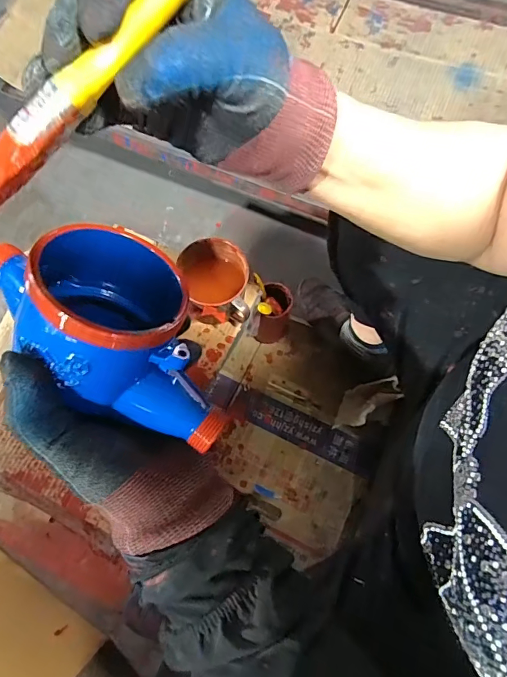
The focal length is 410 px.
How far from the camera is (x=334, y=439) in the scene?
76.5cm

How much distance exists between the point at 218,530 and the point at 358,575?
0.655 ft

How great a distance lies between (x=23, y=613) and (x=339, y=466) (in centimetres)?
56.3

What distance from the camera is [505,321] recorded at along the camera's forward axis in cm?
24.4

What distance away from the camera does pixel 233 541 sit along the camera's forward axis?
22.0 cm

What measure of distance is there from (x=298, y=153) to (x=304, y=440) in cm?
59.7

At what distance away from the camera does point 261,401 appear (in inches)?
30.66

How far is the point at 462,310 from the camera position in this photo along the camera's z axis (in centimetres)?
41.7

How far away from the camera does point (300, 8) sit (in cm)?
105.4

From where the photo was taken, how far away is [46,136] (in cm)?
17.1

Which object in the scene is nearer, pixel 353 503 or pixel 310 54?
pixel 353 503

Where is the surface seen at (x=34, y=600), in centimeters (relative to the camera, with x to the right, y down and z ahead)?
(-35.5, 42.7, 62.2)

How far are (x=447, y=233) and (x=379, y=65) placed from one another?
0.856m

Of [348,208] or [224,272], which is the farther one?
[224,272]

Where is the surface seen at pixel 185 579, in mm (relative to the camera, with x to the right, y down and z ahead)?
(-36, 127, 208)

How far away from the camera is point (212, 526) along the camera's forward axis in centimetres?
22.0

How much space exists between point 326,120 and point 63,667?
0.745 m

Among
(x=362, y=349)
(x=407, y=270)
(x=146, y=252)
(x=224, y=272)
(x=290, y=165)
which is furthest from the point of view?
(x=362, y=349)

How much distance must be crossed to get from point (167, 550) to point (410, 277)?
34.1 centimetres

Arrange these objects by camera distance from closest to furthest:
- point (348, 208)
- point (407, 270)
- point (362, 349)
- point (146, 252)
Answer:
1. point (146, 252)
2. point (348, 208)
3. point (407, 270)
4. point (362, 349)

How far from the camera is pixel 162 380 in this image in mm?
225

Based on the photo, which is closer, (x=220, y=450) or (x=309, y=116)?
(x=309, y=116)

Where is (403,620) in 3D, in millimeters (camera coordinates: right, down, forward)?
(117, 224, 320)
